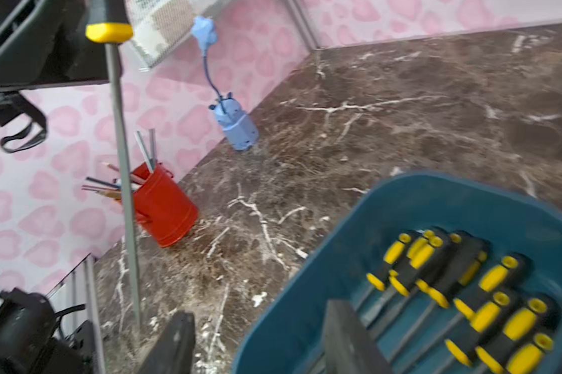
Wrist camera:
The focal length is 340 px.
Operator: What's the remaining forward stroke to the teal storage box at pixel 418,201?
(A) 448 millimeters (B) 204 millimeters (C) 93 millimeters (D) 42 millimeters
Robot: B
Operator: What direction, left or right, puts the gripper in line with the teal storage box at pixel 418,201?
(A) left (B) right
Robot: B
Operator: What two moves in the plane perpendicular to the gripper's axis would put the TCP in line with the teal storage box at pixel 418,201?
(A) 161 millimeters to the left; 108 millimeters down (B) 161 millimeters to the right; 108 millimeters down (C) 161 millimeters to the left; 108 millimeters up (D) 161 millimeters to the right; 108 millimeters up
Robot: B
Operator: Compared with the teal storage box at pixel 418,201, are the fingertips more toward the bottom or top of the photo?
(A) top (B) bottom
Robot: B
